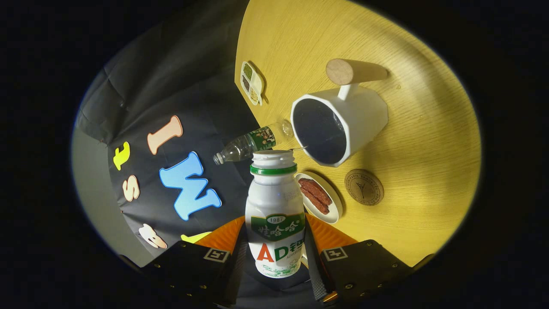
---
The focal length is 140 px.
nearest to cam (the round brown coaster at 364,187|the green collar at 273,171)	green collar
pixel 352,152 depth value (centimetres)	9.5
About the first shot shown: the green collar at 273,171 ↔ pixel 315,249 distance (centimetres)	7.3
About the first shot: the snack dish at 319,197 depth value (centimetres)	33.4
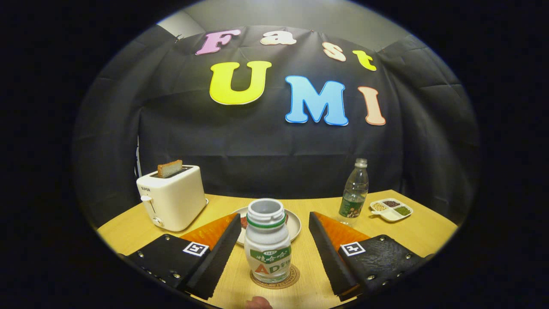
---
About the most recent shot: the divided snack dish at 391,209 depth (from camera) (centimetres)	33.6
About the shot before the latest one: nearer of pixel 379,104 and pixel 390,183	pixel 379,104
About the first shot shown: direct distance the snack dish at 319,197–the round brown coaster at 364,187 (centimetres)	14.9
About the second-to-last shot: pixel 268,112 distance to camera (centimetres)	43.5
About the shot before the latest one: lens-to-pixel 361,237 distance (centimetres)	25.9
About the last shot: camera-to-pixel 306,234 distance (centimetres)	31.3
